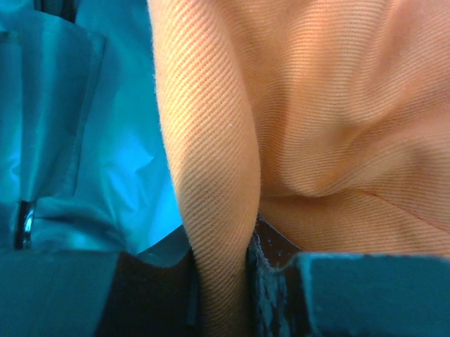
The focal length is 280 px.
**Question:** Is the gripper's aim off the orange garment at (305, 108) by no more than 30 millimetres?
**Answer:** No

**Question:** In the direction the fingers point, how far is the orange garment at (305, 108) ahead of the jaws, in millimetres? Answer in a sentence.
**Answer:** In the gripper's forward direction, the gap from the tips to the orange garment at (305, 108) measures 25 millimetres.

